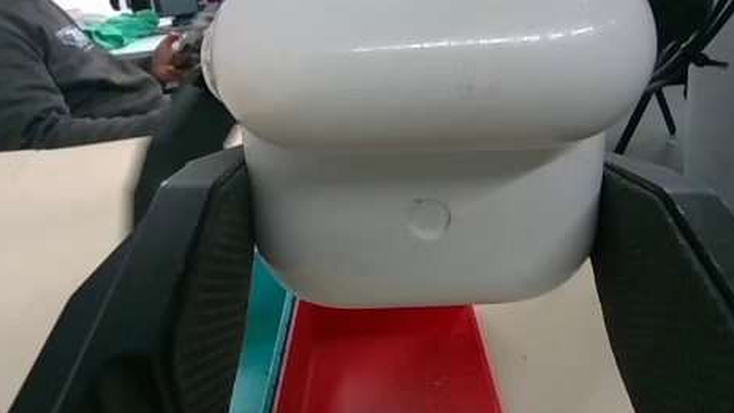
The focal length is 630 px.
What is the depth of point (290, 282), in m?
0.095
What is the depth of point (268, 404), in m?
0.229
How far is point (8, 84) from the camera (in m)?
0.887
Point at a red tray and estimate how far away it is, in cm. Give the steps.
Location: (386, 397)
Opposite edges: (274, 403), (497, 403)
Size in pixels = 497 − 274 = 223 px
Actual size ≈ 9.3 cm
Depth = focal length × actual size / size in pixels = 630 × 9.3 / 223 = 26.3 cm
